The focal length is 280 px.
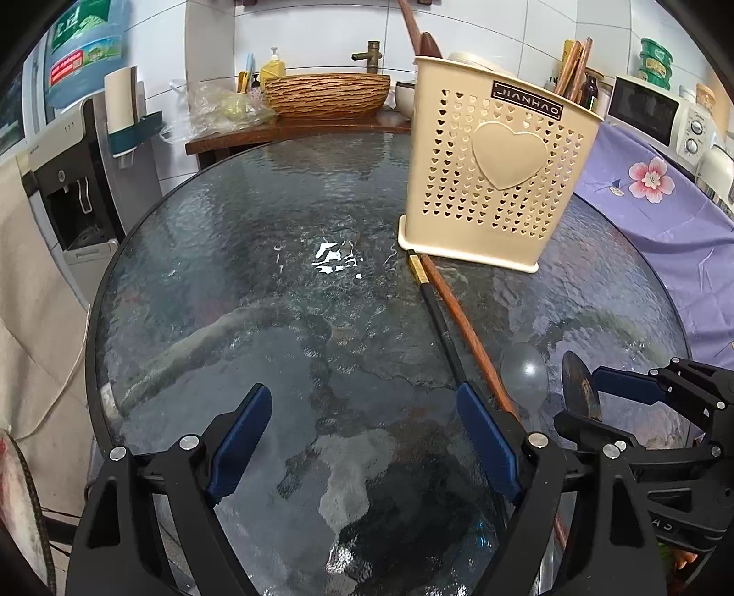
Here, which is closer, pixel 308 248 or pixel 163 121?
pixel 308 248

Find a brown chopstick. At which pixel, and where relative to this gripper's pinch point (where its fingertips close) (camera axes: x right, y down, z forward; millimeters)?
(464,326), offset (62, -23, 42)

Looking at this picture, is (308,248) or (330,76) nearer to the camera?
(308,248)

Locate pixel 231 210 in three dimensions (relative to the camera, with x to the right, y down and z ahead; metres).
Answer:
(-0.152, -0.111, 0.279)

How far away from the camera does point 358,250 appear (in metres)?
0.23

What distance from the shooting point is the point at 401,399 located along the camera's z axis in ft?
0.48

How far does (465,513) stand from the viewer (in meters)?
0.10

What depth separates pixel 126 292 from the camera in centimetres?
18.6

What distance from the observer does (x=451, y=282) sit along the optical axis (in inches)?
8.29

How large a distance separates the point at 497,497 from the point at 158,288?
0.28 meters

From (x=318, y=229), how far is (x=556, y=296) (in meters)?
0.23

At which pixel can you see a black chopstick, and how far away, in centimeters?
(441, 330), 17.5 centimeters

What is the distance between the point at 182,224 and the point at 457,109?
0.967ft

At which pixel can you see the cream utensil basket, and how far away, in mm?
[499,174], 167 mm

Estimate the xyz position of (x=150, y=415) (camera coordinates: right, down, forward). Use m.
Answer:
(-0.129, 0.064, 0.122)

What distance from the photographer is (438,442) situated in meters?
0.13

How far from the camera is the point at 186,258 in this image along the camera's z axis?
218 mm

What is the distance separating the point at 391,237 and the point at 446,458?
7.39 inches

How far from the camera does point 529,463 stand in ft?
0.21
